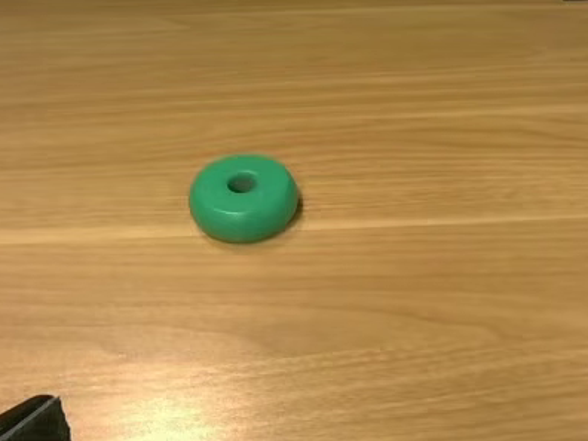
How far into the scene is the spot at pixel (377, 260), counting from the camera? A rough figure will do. approximately 29 centimetres
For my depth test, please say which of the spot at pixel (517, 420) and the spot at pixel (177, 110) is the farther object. the spot at pixel (177, 110)
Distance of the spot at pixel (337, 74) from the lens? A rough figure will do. approximately 44 centimetres
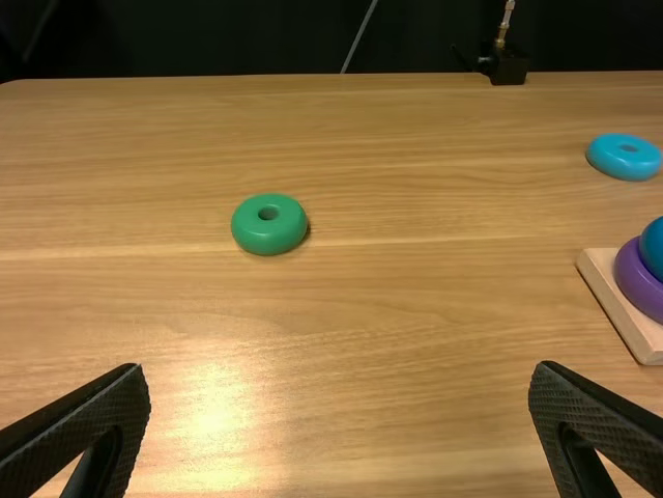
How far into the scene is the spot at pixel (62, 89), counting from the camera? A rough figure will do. approximately 52 centimetres
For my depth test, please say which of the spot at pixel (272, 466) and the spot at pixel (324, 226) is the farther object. the spot at pixel (324, 226)
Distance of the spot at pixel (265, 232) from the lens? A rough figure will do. approximately 29 centimetres
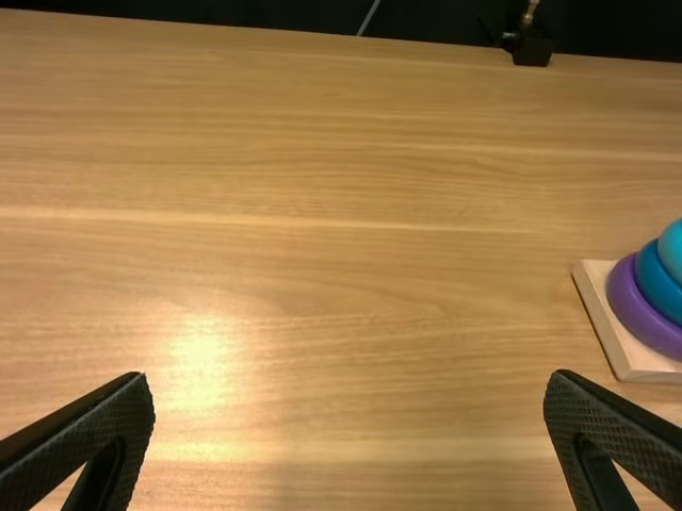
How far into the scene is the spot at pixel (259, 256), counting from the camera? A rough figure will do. approximately 29 centimetres
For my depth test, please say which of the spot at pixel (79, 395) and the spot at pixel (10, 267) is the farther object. the spot at pixel (10, 267)
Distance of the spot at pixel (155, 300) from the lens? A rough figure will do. approximately 26 centimetres
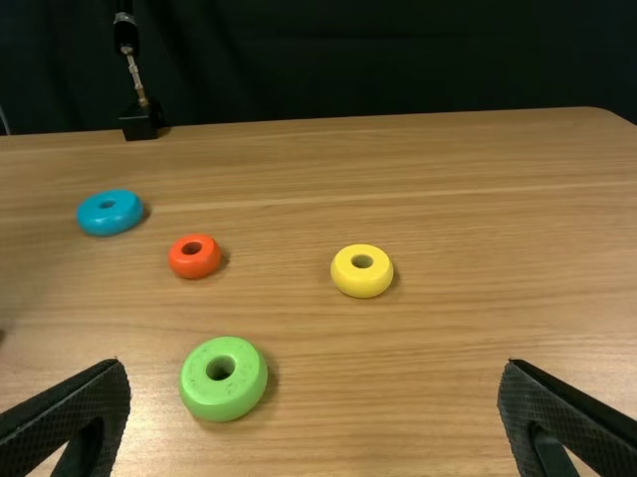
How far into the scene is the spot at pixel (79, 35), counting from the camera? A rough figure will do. approximately 62 centimetres
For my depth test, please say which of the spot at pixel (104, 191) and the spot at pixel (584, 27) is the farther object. the spot at pixel (584, 27)
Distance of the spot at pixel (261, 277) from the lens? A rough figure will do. approximately 32 centimetres
